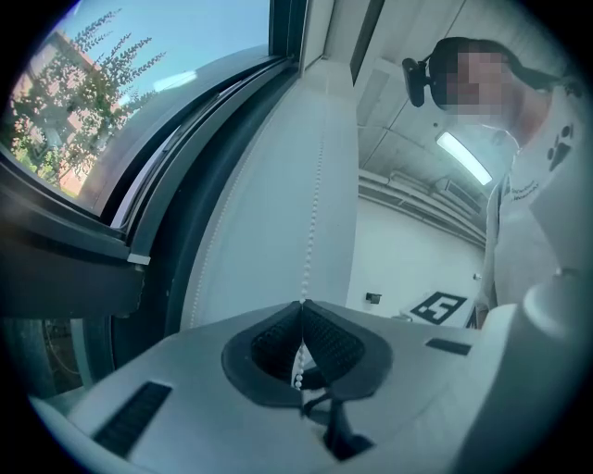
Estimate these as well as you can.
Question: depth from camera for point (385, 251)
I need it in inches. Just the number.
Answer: 69.5

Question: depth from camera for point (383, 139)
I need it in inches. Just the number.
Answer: 51.9

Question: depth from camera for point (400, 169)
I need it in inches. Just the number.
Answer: 63.3

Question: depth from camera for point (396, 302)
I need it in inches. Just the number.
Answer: 61.4

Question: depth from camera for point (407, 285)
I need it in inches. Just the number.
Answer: 64.6

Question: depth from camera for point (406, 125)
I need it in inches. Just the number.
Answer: 41.2

